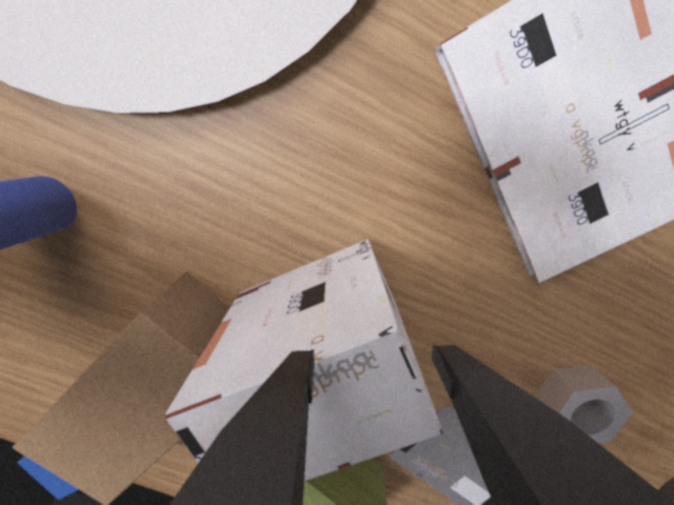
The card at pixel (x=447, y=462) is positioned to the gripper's right.
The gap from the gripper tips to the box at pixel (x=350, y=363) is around 14 millimetres.
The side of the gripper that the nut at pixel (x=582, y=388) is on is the right.
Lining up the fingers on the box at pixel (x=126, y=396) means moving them 102 millimetres left and 56 millimetres down.
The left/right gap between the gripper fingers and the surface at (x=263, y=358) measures 33 millimetres left.
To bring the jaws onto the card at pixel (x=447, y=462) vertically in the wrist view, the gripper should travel 149 millimetres down.
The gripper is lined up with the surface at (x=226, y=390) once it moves 42 millimetres left and 20 millimetres down.
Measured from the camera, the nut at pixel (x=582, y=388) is 197 millimetres away.
